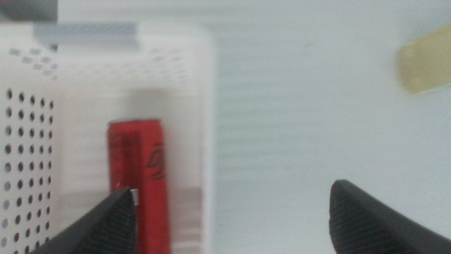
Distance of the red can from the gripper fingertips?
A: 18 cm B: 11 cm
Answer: A: 18 cm
